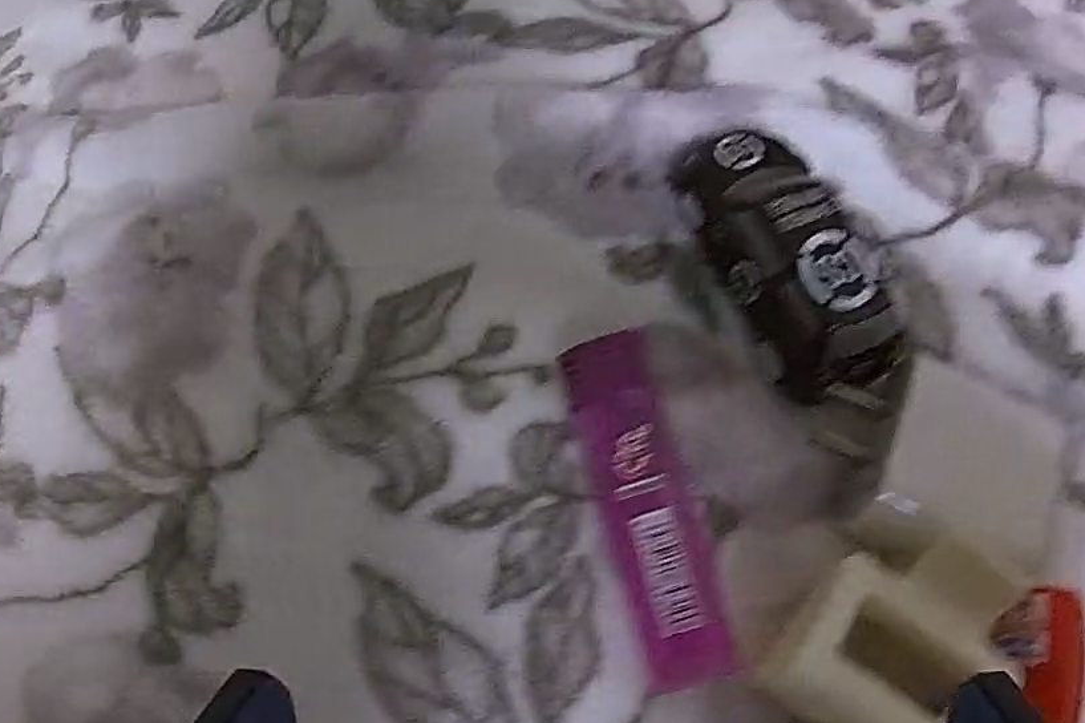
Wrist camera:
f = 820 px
| Euclidean the magenta pack located at (651,520)–the cream clip located at (873,642) | 5.4 cm. |
| the black toy car depth (from camera) | 17.6 cm. |
| the cream clip z distance from camera | 16.2 cm. |
| the magenta pack measured length | 8.0 cm. |
| breadth of the magenta pack | 2.2 cm. |
| the magenta pack range from camera | 17.5 cm. |
